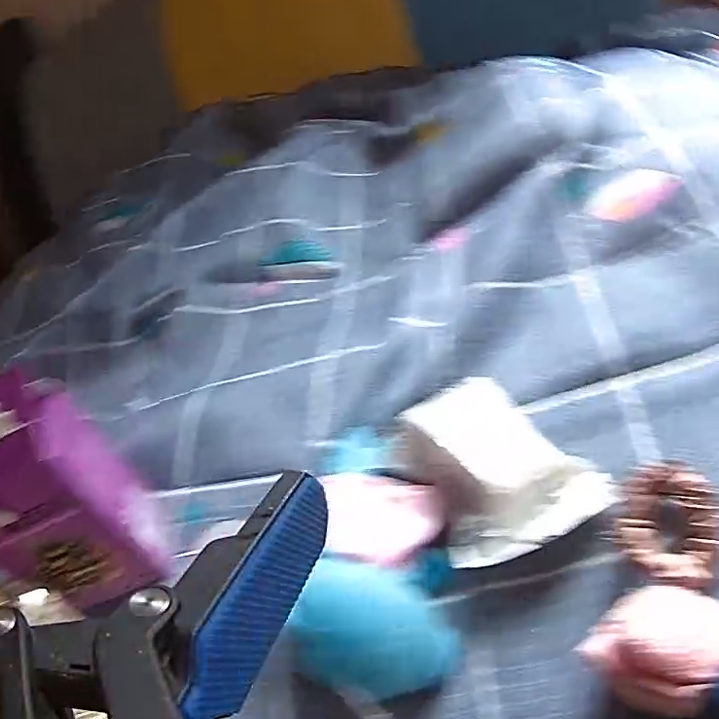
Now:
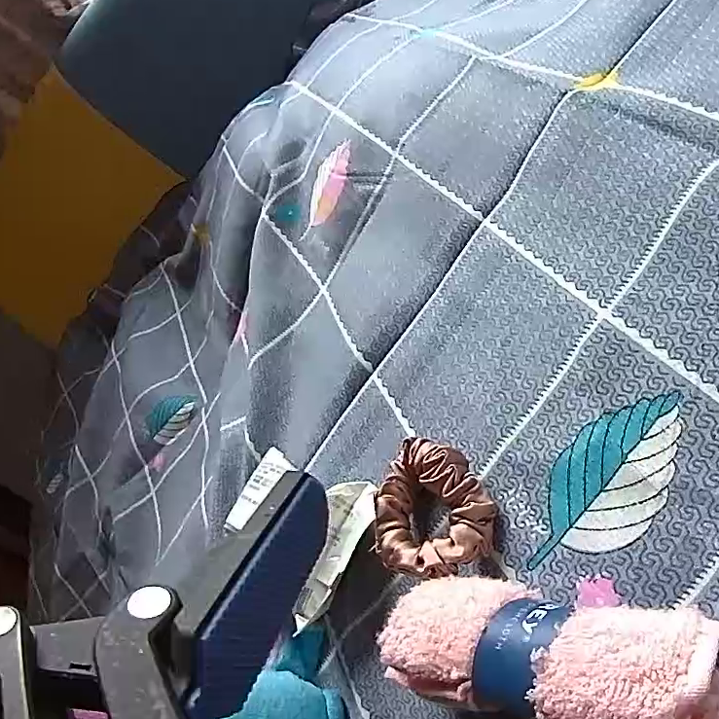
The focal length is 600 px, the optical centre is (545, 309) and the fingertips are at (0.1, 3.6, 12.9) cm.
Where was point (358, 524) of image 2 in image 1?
[582, 504]
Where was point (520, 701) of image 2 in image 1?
out of view
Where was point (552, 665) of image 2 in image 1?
out of view
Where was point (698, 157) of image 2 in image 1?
out of view
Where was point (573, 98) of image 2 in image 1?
out of view
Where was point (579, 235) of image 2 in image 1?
out of view
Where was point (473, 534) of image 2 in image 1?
[717, 566]
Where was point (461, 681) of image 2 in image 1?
[700, 682]
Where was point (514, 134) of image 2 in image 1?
out of view
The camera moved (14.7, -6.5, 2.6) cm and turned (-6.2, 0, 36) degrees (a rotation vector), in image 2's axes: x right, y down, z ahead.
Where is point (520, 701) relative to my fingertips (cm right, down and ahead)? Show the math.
In image 1: out of view, so can't triangulate
Depth ≈ 15.5 cm
Right of the camera ≈ -0.8 cm
Down from the camera ≈ 12.0 cm
Offset = (right, down, depth) - fingertips = (-0.8, 12.0, 15.5) - (0.1, 3.6, 12.9) = (-0.9, 8.4, 2.6) cm
Between the fingers? no
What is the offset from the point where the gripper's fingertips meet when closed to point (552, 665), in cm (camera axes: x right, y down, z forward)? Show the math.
In image 1: out of view, so can't triangulate
Depth ≈ 15.3 cm
Right of the camera ≈ 0.2 cm
Down from the camera ≈ 10.4 cm
Offset = (right, down, depth) - fingertips = (0.2, 10.4, 15.3) - (0.1, 3.6, 12.9) = (0.1, 6.8, 2.4) cm
Between the fingers? no
